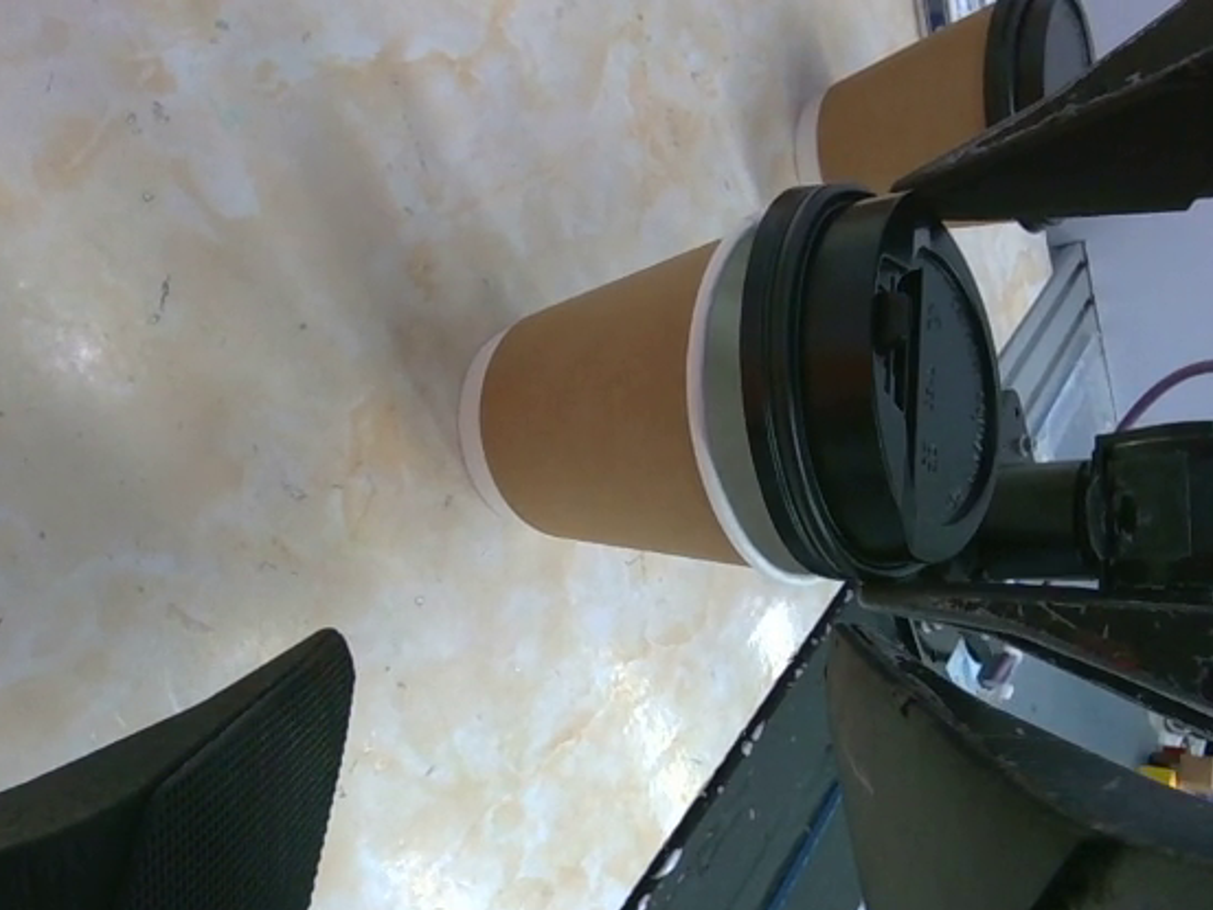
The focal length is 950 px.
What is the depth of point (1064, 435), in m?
0.66
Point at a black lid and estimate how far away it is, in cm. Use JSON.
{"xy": [865, 334], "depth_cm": 17.2}
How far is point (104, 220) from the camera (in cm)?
19.6
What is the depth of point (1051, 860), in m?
0.08
